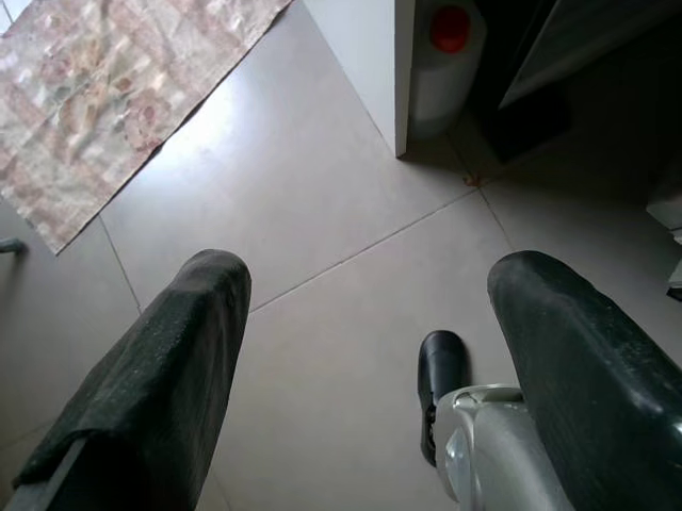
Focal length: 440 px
distance from the spot at pixel 441,209 to the patterned rug @ 117,96?
23.5 inches.
Please tell me the depth of the spot at pixel 67,276 as seen from the camera.
29.8 inches.
Would the spot at pixel 36,81 be farther from the viewpoint than the spot at pixel 441,209? Reply YES or NO.
YES.
What's the depth of the patterned rug @ 117,96 in this frame?
29.9 inches.
